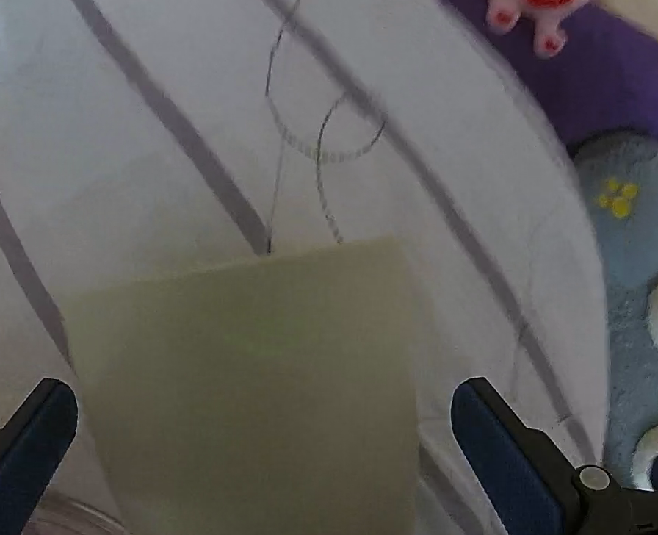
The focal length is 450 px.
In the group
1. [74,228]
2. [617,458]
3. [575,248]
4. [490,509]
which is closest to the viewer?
[74,228]

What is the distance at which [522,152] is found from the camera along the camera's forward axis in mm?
170

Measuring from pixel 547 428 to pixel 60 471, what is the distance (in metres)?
0.179

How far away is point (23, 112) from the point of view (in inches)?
5.03

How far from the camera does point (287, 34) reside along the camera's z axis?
153 millimetres

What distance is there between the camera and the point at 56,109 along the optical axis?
0.429 feet

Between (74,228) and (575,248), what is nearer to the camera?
(74,228)

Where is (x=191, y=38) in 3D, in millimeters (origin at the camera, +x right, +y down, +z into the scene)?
(-48, -84, 145)

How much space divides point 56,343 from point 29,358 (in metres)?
0.011

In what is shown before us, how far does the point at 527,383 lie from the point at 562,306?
35 millimetres

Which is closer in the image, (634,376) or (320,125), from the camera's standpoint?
(320,125)

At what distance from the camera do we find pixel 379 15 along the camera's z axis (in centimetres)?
16.3

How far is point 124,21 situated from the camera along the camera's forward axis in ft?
0.459

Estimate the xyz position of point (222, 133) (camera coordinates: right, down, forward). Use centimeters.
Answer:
(-3.5, -4.5, 14.3)

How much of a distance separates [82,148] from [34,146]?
19 mm

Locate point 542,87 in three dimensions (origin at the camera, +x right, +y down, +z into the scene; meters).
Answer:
(0.232, -0.184, 0.414)

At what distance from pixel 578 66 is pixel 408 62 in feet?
1.170

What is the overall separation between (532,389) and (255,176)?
5.07 inches

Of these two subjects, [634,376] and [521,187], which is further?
[634,376]

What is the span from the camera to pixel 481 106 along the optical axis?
6.61 inches

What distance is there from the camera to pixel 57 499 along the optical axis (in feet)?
0.381

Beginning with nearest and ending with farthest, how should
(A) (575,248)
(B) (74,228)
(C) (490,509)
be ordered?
(B) (74,228)
(C) (490,509)
(A) (575,248)

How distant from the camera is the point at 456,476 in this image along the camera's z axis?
0.483 ft
